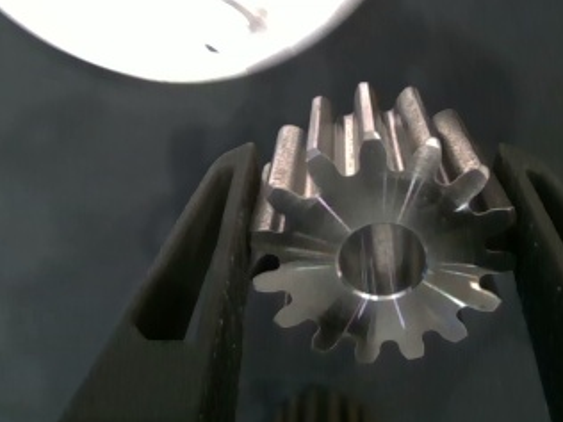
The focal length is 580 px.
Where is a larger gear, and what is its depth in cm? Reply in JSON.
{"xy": [382, 212], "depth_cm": 10.2}
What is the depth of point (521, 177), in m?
0.104
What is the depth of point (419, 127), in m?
0.102
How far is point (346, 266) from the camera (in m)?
0.109
